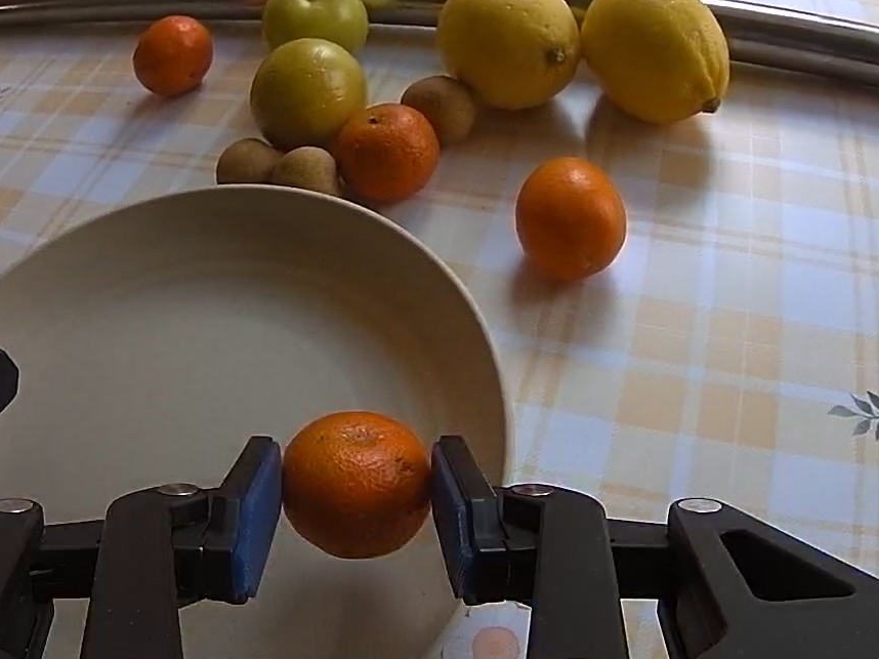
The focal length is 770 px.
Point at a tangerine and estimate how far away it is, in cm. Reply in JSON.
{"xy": [388, 146], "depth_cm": 27.0}
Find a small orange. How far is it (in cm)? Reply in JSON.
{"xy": [353, 474], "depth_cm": 13.3}
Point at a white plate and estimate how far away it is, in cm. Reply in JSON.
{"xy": [183, 326], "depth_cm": 25.9}
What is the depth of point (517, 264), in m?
0.256
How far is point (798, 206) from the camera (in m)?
0.249
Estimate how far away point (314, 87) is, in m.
0.284
